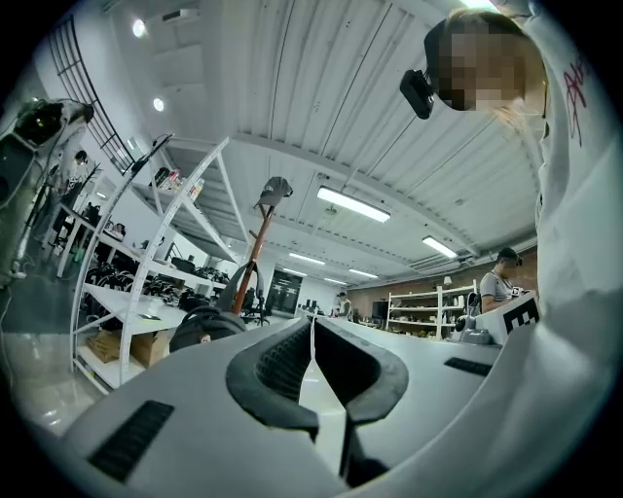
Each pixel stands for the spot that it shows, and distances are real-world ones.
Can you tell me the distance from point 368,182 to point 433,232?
2095 mm

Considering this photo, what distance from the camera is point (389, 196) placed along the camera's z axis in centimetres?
195.9

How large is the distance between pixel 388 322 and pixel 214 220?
19.300ft

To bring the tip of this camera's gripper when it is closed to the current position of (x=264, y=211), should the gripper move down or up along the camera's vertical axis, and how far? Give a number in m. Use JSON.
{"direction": "up", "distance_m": 0.239}

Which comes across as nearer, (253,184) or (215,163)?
(215,163)

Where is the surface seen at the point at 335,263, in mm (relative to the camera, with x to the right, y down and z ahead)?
(880, 546, 5130)

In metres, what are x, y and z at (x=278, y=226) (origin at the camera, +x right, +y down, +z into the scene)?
(-0.865, -0.594, 3.958)

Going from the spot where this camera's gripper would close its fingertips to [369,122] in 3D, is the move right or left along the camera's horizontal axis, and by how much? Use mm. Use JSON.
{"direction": "right", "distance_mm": 643}

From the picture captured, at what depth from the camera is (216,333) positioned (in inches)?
15.04

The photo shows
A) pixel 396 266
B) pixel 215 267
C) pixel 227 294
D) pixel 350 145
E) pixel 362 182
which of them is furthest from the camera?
pixel 396 266

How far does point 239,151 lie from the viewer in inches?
76.47

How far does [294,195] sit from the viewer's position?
272.9 cm

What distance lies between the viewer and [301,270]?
16.887ft

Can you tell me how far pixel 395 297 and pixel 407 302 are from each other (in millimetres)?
440

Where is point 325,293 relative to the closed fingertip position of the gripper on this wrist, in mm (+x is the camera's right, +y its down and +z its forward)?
(556, 1644, 5199)

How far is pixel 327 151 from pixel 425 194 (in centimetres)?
166.3

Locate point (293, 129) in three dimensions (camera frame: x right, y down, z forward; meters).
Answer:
(-0.211, -1.478, 1.544)

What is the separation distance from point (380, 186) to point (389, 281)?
4.033 m

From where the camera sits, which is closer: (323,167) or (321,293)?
(323,167)

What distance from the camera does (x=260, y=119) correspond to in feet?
4.708

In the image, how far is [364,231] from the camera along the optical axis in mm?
3300

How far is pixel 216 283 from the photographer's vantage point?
156.0cm

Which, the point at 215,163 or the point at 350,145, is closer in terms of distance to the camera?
the point at 215,163

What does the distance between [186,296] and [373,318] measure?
5.742 meters

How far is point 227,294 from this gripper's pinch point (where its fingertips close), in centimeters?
50.4

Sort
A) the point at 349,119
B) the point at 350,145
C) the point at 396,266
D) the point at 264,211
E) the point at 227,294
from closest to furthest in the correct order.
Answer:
the point at 227,294 → the point at 264,211 → the point at 349,119 → the point at 350,145 → the point at 396,266

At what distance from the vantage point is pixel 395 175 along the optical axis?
1.810 m
